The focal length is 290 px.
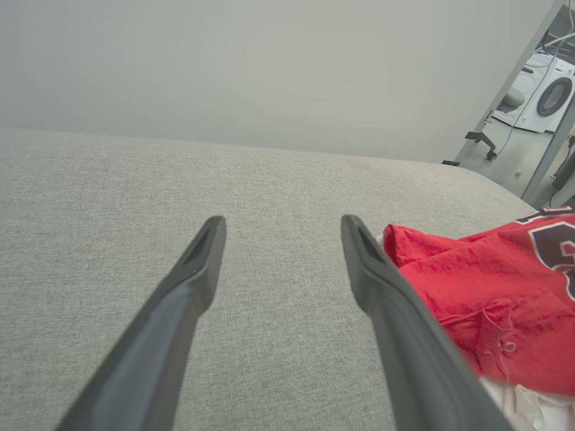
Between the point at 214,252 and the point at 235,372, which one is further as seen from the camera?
the point at 235,372

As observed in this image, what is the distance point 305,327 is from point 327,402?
0.046 m

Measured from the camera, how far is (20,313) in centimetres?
16.1

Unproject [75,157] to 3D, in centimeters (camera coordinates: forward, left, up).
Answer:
(29.1, 22.3, 6.1)

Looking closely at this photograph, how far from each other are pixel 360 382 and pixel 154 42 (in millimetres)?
583

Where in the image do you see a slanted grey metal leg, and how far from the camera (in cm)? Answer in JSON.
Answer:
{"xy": [563, 133], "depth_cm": 109.2}

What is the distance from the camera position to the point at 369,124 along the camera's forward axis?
27.74 inches

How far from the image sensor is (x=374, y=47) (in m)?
0.590

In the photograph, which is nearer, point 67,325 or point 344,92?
point 67,325

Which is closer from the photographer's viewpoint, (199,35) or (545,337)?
(545,337)

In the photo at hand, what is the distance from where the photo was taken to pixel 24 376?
140 mm

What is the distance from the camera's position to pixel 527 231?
0.265 metres

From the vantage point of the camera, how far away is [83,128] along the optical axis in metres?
0.550

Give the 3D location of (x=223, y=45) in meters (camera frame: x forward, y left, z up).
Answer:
(0.520, 0.117, 0.315)

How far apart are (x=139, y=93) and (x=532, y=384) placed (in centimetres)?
66.5

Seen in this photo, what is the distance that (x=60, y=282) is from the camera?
0.182 metres

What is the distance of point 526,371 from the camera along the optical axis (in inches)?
8.33
